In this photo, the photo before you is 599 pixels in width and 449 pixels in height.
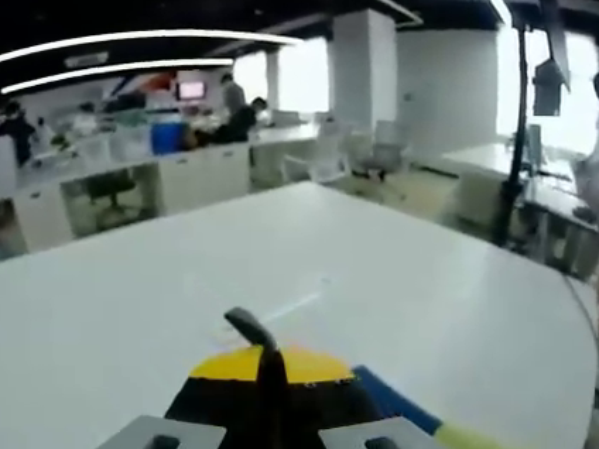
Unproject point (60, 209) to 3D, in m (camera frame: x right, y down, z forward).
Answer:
(-1.672, -0.101, 1.611)

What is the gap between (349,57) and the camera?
156.23 inches

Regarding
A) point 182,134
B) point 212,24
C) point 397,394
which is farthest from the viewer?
point 212,24

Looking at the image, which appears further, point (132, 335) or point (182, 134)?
point (182, 134)

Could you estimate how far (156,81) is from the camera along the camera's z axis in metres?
5.629

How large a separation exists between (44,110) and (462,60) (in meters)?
7.861

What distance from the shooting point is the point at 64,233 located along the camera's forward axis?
1685 mm

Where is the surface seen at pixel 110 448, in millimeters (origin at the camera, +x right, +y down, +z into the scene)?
(-42, 53, 44)

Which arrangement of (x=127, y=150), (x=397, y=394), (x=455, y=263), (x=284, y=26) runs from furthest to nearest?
1. (x=284, y=26)
2. (x=127, y=150)
3. (x=455, y=263)
4. (x=397, y=394)

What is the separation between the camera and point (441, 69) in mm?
4010

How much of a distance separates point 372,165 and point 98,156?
307.1cm

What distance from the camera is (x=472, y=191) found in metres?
2.226

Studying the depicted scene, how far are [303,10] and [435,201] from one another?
11.475 ft

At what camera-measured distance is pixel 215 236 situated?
79.4 centimetres

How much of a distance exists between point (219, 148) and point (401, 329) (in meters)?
2.186

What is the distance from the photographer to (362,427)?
55 mm

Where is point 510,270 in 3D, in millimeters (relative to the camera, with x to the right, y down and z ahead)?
(540, 115, 615)

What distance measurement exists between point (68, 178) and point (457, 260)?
2229 millimetres

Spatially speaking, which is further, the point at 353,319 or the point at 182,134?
the point at 182,134

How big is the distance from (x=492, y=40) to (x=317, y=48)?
3435 millimetres

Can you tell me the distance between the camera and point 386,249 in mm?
735

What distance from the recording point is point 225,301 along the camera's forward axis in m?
0.538

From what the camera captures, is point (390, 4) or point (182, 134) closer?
point (182, 134)
